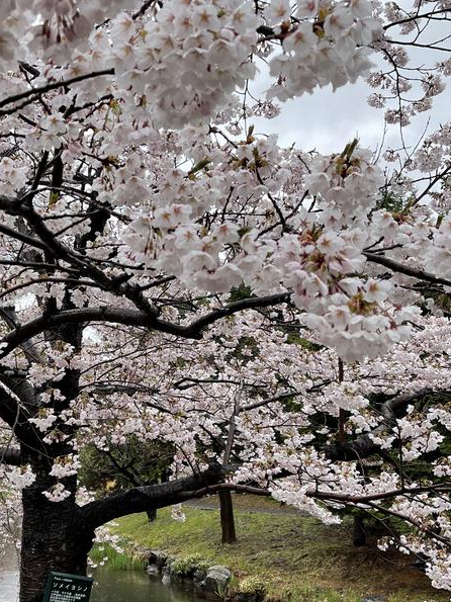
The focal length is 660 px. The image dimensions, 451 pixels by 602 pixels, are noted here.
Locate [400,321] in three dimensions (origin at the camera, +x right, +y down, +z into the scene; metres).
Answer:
(0.57, 0.07, 2.26)

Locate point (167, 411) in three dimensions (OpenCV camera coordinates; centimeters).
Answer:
(-47, 90, 529)

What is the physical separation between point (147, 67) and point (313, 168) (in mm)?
738

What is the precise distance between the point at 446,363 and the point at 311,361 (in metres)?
1.13

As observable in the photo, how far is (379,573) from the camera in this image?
50.0 ft

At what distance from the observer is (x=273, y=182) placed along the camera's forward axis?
10.6 ft

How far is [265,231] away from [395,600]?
12767mm

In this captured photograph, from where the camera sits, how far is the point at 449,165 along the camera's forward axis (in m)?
4.28

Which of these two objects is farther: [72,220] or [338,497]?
[72,220]

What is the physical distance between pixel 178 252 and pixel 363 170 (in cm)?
67

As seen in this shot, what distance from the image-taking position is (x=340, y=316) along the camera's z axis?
1.86 meters

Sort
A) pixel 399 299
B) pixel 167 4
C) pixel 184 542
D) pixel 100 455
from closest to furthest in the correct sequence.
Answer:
pixel 167 4 < pixel 399 299 < pixel 100 455 < pixel 184 542

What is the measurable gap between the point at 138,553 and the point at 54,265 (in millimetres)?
19234

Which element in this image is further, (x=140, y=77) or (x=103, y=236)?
(x=103, y=236)

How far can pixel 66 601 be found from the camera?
395cm

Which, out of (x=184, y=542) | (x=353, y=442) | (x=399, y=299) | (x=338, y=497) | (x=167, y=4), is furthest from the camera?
(x=184, y=542)

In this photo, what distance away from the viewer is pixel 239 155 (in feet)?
8.89

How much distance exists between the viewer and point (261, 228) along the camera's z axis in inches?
116

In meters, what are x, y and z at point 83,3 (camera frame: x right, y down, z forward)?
(-0.35, -0.72, 1.66)

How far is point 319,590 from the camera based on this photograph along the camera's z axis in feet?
47.9

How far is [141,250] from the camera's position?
7.78 ft

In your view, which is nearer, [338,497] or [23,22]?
[23,22]

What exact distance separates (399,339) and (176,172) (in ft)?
3.49
